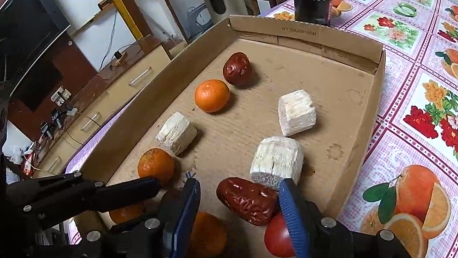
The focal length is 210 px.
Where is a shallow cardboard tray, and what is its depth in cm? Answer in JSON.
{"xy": [340, 67], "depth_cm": 20.0}
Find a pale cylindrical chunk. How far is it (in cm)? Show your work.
Position in the image: (278, 159)
Endpoints: (254, 156), (301, 168)
Apparent size = √((301 − 254)² + (168 − 156)²) = 49 px
Real size ≈ 3.2 cm
Depth = focal length × real size ÷ apparent size = 210 × 3.2 ÷ 49 = 13.7 cm
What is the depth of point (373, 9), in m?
0.272
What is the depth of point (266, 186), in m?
0.138
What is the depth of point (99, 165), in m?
0.183
